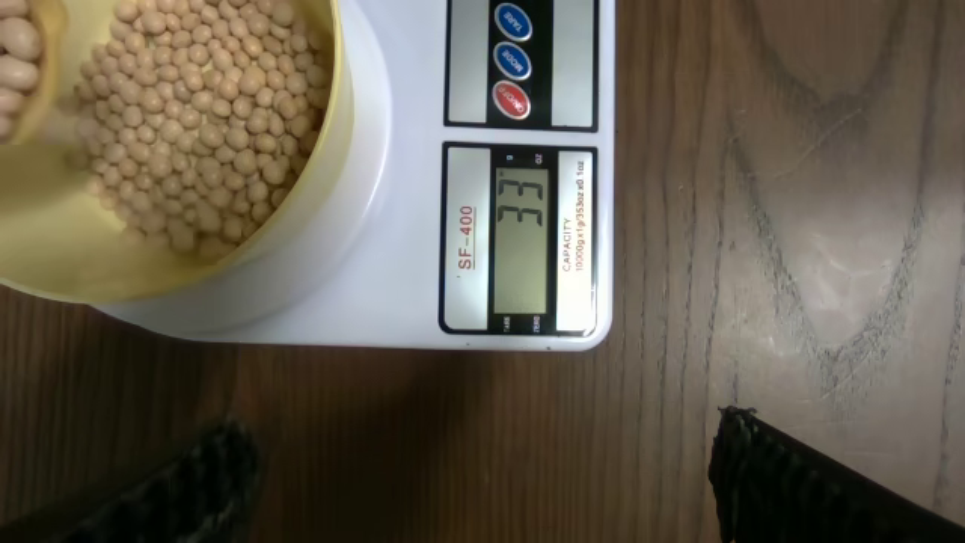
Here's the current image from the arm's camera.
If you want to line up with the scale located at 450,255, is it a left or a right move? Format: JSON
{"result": "left"}

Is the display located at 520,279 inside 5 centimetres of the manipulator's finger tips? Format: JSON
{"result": false}

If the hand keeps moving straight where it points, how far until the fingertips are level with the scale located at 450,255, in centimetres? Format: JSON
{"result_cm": 8.8}

